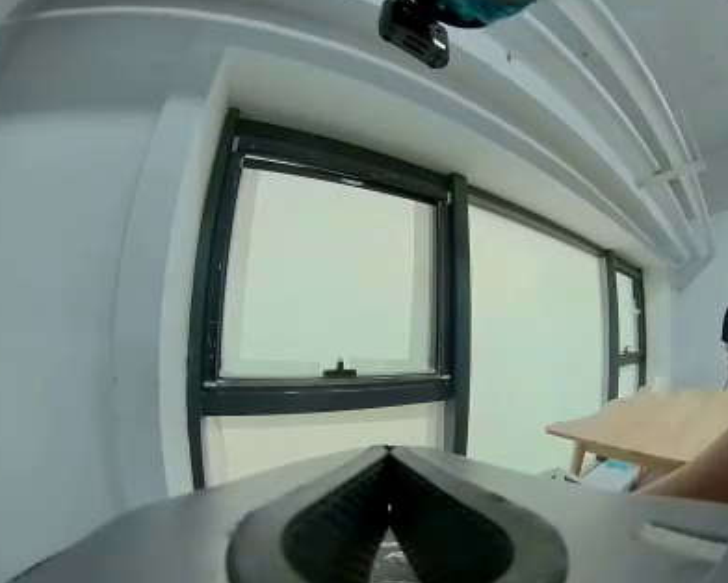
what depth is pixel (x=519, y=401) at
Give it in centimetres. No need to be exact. Close to 123 centimetres.
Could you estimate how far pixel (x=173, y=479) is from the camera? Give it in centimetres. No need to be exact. Maybe 46 centimetres.
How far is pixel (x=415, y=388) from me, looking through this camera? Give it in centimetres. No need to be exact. Close to 98 centimetres.
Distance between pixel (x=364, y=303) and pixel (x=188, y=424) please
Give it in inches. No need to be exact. ~27 inches
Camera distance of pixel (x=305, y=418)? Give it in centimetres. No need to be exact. Approximately 87 centimetres.
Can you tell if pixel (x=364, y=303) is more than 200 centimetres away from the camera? No.
